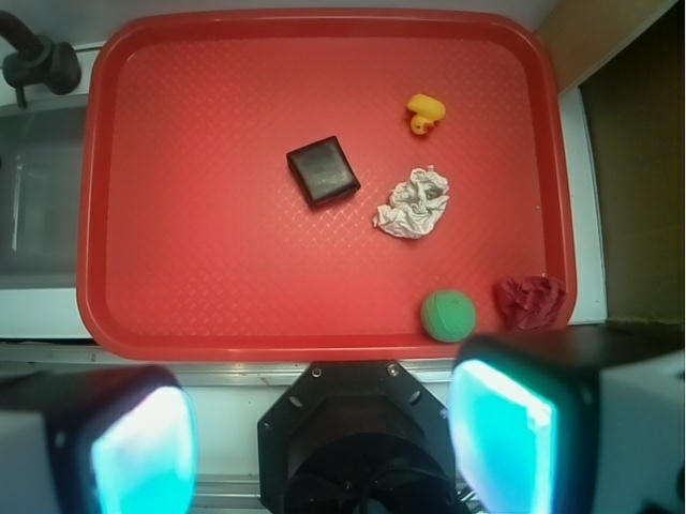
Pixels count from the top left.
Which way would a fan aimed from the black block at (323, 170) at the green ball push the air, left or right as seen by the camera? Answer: right
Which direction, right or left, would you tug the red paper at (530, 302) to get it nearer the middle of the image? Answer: left
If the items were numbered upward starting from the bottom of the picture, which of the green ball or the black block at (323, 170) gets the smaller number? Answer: the green ball
